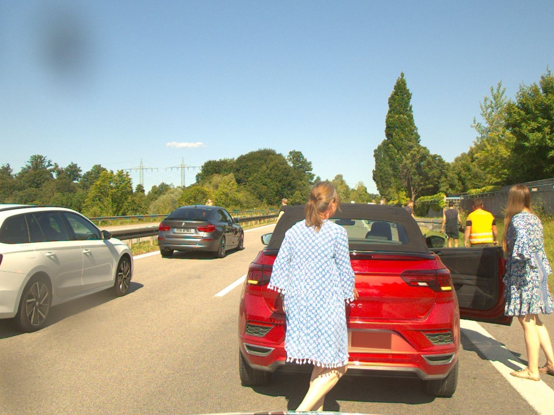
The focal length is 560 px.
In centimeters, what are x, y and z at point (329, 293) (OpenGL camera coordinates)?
(33, -52, -354)

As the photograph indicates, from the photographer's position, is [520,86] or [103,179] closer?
[520,86]

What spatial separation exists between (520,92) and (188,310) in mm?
23916

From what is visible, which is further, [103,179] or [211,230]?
[103,179]

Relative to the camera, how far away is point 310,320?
3.51 meters

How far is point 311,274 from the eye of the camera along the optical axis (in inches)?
141

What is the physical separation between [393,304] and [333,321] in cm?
70

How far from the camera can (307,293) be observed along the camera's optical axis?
11.6ft

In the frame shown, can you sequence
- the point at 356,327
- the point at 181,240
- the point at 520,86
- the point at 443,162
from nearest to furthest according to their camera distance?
the point at 356,327 → the point at 181,240 → the point at 520,86 → the point at 443,162

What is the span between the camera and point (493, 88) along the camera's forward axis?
39.3 meters

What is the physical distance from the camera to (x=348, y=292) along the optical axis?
3693 millimetres

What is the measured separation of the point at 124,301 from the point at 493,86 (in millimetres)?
36399

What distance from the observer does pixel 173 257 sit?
15.8 m

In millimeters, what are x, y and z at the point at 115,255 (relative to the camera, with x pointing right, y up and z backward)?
(-2580, -737, -8904)

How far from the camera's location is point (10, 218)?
647 cm

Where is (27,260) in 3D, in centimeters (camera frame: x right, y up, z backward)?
(-290, -58, -645)

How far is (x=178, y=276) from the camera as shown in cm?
1192

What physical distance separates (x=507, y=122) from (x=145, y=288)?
2301cm

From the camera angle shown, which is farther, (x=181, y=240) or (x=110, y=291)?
(x=181, y=240)

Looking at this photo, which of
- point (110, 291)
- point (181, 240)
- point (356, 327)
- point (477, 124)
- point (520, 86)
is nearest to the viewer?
point (356, 327)

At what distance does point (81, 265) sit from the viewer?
7.71m

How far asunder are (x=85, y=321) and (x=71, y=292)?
1.76ft

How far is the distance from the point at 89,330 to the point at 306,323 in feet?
13.6
